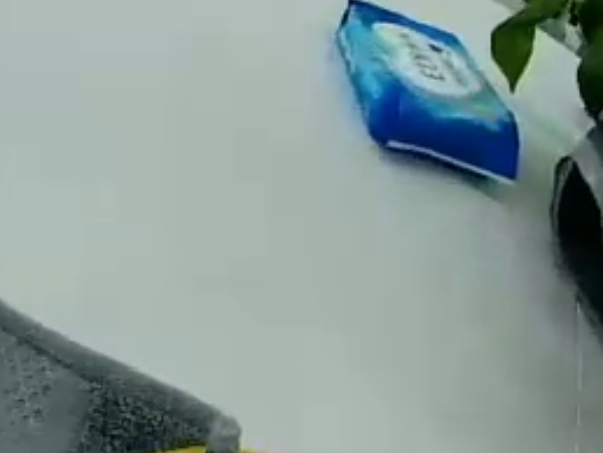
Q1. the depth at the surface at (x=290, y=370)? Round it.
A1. Roughly 18 centimetres from the viewpoint.

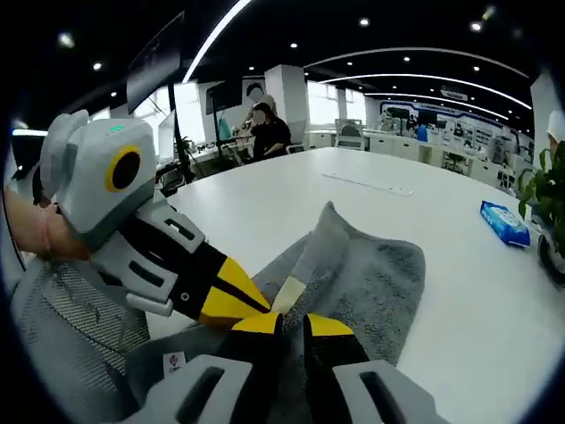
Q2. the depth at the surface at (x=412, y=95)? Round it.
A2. Roughly 441 centimetres from the viewpoint.

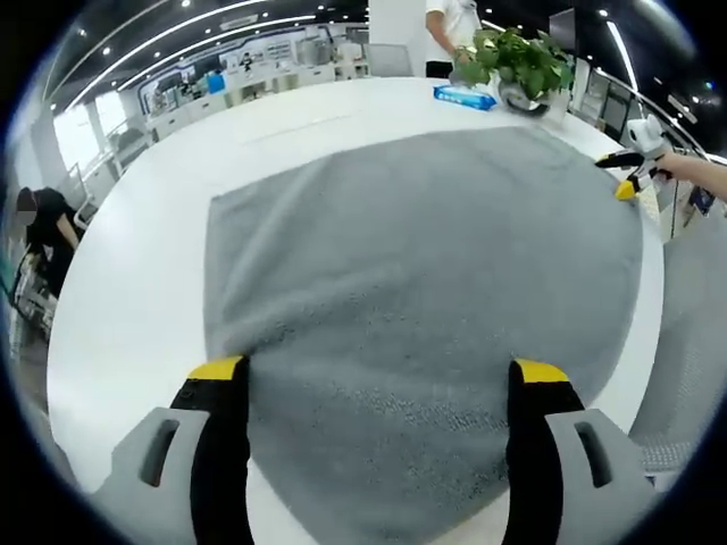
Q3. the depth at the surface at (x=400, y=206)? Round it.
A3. Roughly 20 centimetres from the viewpoint.

